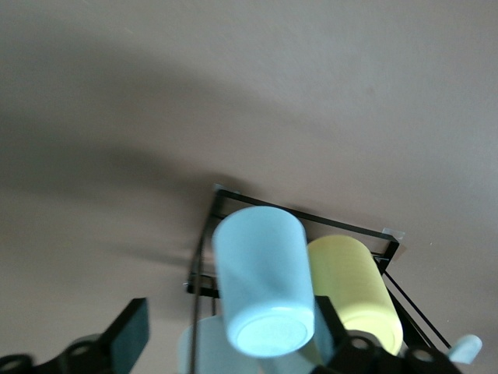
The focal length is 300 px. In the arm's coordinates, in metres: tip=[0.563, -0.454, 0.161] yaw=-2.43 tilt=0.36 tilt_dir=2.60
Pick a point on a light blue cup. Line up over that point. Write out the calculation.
Light blue cup: pixel (261, 281)
Where the gripper would land: (226, 238)
Offset right in the image ~ 0.019 m
Offset up in the image ~ -0.009 m
Image right, in the arm's axes = (cos(yaw), sin(yaw)) = (cos(-2.43), sin(-2.43)) = (-0.757, -0.653)
Image up, in the arm's axes = (-sin(yaw), cos(yaw)) = (0.653, -0.757)
Move = offset right * image right + offset up * image up = 0.019 * (-0.757, -0.653) + (-0.009) * (0.653, -0.757) = (-0.020, -0.006) m
Goal = tip + move = (0.563, -0.454) + (-0.020, -0.006) = (0.543, -0.460) m
Distance to move = sqrt((-0.020)**2 + (-0.006)**2) = 0.021 m
Lined up already (within 0.02 m)? 0.021 >= 0.02, so no
